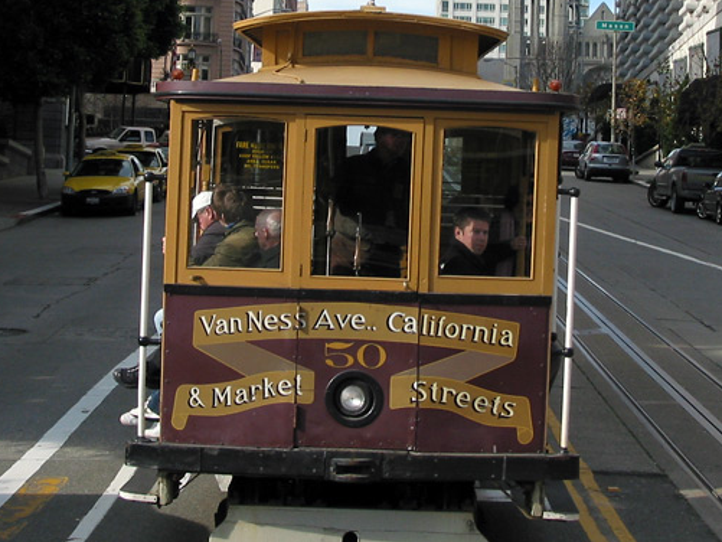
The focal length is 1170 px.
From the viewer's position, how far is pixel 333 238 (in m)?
5.97

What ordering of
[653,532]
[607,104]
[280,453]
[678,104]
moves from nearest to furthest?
1. [280,453]
2. [653,532]
3. [678,104]
4. [607,104]

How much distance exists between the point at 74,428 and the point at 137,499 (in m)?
3.45

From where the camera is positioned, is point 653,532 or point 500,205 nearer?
point 500,205

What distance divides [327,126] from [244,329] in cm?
111

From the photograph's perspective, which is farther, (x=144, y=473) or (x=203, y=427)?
(x=144, y=473)

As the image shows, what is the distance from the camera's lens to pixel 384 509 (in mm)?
6141

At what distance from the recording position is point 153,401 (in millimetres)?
7271

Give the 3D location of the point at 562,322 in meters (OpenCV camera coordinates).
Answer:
(2.56, 0.65, 14.76)

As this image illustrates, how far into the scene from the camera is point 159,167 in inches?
1325

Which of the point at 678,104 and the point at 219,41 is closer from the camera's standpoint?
the point at 678,104

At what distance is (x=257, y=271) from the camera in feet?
19.5

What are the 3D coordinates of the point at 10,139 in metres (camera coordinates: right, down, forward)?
(-13.43, -5.06, 45.68)

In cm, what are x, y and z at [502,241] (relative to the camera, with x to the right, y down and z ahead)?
(73, -15, 604)

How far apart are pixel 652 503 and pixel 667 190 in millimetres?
28948

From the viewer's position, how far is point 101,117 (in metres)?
76.2

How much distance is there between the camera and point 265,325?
5.94 metres

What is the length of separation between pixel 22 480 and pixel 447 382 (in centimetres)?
371

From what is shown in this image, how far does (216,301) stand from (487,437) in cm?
154

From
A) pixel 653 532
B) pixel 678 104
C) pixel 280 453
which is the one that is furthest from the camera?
pixel 678 104

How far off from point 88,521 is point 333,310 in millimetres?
2482

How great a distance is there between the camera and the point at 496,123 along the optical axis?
596 centimetres

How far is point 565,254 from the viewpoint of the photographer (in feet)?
72.5
